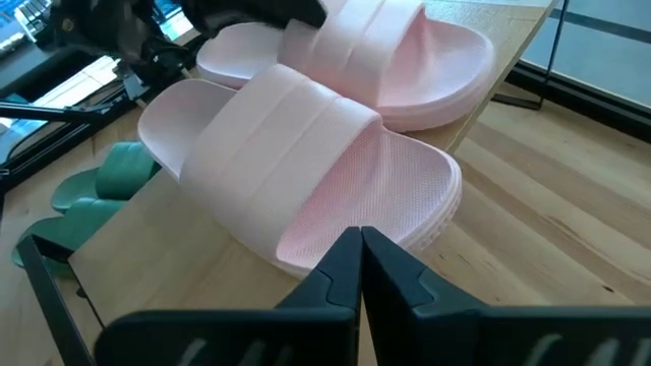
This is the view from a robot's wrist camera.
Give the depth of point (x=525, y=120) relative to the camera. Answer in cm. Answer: 36.7
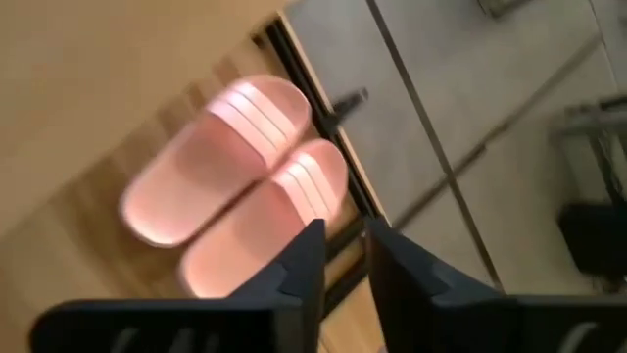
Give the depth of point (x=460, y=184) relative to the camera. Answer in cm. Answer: 206.5
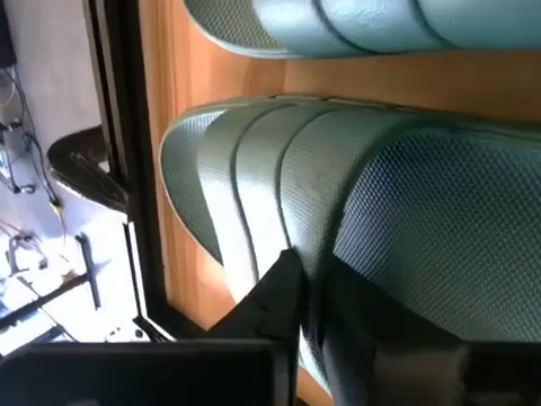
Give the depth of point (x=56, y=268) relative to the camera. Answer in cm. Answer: 312.5
